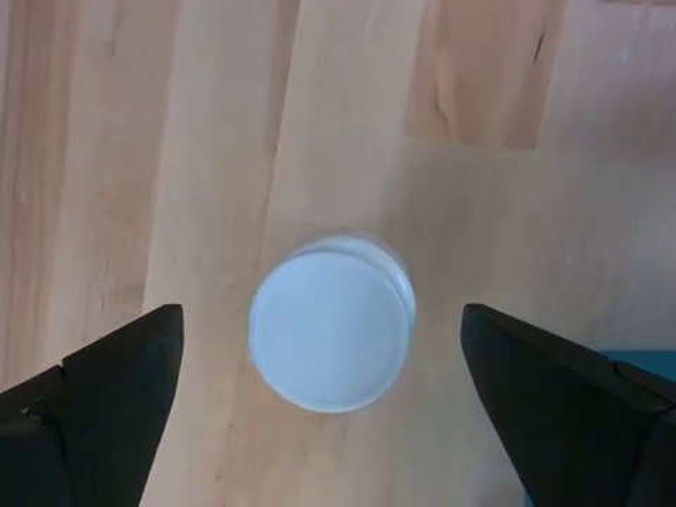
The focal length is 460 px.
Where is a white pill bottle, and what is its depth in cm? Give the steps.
Pixel: (333, 327)
Endpoints: (257, 290), (407, 354)
Apparent size = √((407 - 257)² + (354 - 290)²) = 163 px
Actual size ≈ 3.5 cm
Distance from the camera = focal length · actual size / apparent size = 460 · 3.5 / 163 = 9.9 cm
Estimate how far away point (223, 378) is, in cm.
18.1
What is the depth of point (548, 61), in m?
0.148
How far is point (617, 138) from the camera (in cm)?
14.5
